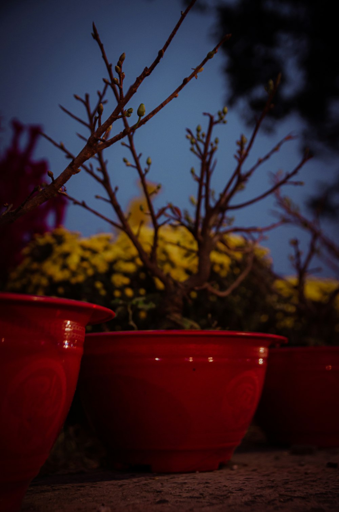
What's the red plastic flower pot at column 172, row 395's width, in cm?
28.6
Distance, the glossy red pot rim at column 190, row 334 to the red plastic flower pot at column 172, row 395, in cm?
10.0
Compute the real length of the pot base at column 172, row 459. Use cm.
19.3
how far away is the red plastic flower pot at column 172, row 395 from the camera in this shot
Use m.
0.880
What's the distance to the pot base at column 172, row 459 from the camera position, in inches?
35.5
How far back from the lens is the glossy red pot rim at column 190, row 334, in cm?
88.4
